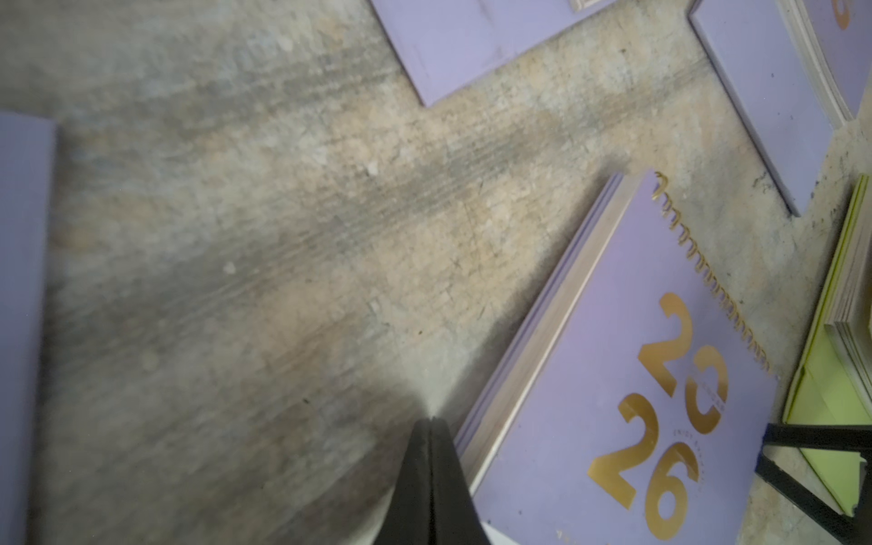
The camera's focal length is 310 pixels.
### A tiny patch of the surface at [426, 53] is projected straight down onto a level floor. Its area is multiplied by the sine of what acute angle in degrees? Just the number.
84

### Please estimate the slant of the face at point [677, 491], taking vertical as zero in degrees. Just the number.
88

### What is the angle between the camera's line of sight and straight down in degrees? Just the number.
24

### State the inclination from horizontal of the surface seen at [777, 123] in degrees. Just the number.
2

